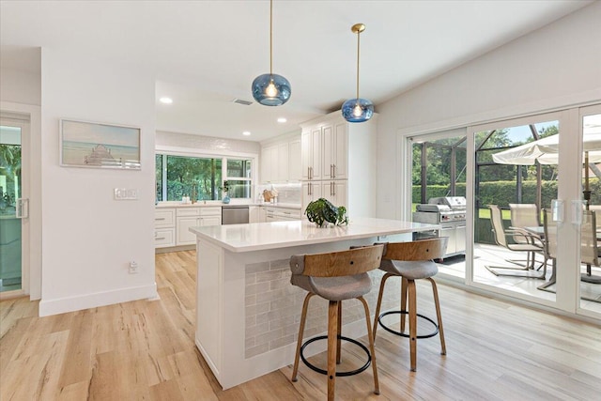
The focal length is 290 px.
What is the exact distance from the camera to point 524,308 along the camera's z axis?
10.1 ft

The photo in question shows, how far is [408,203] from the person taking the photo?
4395 mm

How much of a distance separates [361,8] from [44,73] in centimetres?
301

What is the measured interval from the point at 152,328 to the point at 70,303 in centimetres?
105

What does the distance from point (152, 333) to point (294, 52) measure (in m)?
3.06

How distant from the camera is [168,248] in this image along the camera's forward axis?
18.9 feet

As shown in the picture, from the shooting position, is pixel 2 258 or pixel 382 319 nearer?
pixel 382 319

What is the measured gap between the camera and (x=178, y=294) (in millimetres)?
3416

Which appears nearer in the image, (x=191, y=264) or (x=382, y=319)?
(x=382, y=319)

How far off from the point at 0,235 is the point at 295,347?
3609 millimetres

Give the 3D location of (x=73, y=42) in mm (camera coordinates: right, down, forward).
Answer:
(-2127, -1480, 2740)

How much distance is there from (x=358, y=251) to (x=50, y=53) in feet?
11.2

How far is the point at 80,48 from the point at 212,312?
2.84 meters

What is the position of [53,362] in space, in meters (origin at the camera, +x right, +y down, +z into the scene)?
(-1.72, 1.13, 2.04)

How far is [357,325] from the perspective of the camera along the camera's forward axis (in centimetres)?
242

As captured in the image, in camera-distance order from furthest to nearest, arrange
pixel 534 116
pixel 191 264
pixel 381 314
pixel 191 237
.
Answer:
pixel 191 237 > pixel 191 264 > pixel 534 116 > pixel 381 314

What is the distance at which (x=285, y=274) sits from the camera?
6.65 feet

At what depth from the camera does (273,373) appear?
1.95 m

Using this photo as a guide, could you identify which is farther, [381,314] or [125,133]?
[125,133]

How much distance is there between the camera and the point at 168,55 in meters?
3.04

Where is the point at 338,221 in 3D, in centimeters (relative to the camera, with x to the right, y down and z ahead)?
(31, 17, 241)

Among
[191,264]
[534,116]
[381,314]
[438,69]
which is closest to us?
[381,314]

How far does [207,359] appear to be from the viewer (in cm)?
201
